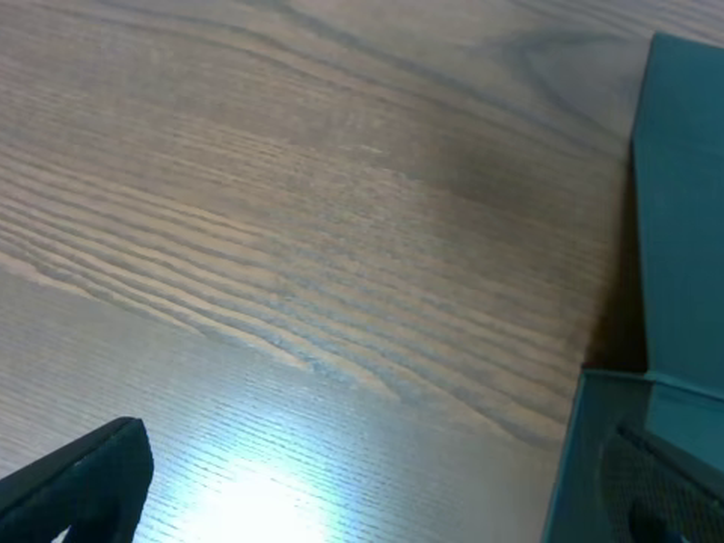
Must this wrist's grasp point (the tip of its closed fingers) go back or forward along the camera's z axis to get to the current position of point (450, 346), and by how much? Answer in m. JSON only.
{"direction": "forward", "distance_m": 0.222}

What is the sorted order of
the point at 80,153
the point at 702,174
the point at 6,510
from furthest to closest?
the point at 80,153, the point at 702,174, the point at 6,510

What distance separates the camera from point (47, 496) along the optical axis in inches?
2.69

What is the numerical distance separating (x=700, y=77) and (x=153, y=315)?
0.412 m

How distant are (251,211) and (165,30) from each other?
0.154 metres

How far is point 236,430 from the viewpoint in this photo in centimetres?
31.6

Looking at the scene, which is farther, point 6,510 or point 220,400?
point 220,400

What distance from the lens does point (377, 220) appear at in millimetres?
331

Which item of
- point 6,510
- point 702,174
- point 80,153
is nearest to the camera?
point 6,510

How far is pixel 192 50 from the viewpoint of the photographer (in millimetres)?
355

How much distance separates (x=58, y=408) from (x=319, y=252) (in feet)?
0.657

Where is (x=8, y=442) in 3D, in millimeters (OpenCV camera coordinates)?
(-232, 113, 322)

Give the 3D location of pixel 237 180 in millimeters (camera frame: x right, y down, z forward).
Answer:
(-86, -63, 340)

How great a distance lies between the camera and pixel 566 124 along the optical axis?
0.335m

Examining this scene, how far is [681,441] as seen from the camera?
0.974ft

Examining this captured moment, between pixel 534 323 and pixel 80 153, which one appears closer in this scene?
pixel 534 323

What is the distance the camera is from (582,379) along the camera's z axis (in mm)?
308

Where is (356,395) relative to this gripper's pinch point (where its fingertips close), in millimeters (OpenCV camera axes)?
(-4, 46, 221)

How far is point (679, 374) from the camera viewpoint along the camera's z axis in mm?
222

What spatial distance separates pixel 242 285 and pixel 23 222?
0.163m

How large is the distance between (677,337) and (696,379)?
0.069ft

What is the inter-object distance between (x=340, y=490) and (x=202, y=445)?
93 mm

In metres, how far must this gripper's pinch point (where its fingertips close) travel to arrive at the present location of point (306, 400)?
0.230

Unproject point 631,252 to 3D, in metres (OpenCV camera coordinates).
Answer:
(0.179, -0.012, 0.321)

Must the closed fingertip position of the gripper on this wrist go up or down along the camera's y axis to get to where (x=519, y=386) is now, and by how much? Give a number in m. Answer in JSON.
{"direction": "down", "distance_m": 0.040}

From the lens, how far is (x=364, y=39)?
1.150ft

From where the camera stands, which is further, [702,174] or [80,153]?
[80,153]
